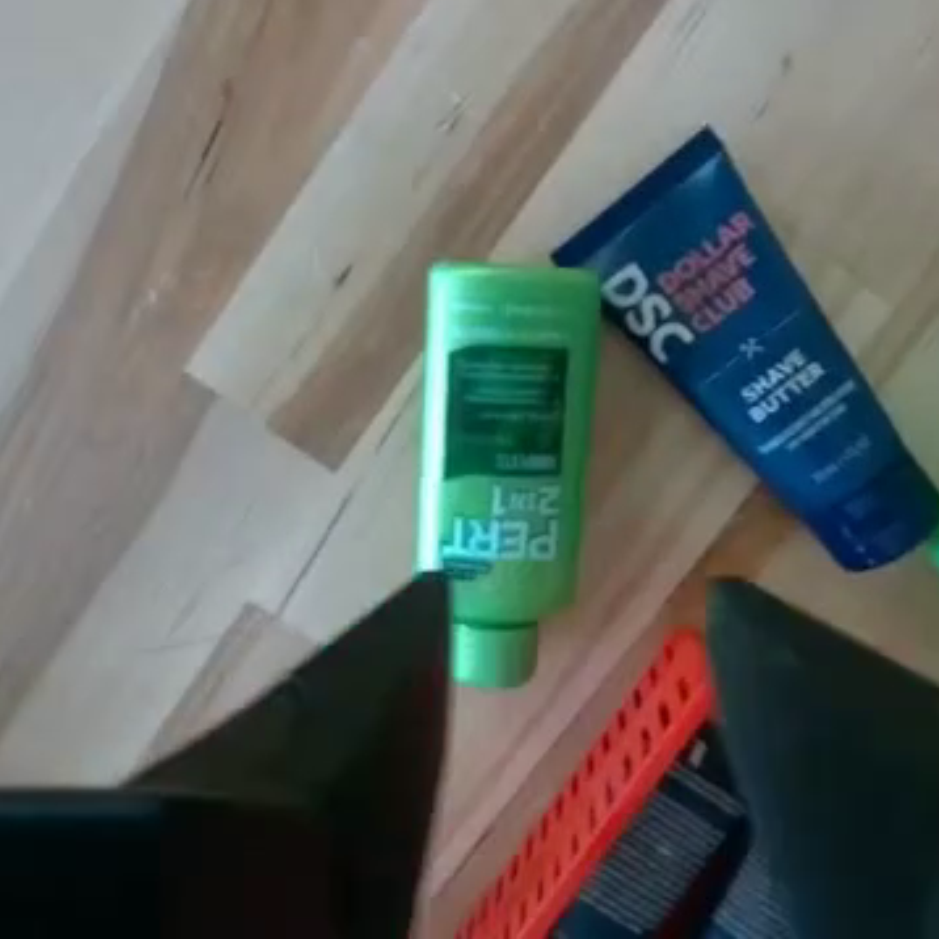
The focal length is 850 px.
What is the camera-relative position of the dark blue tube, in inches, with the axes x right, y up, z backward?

(2.2, 1.1, -7.4)

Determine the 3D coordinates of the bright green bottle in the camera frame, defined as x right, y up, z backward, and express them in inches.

(0.0, -0.1, -7.3)

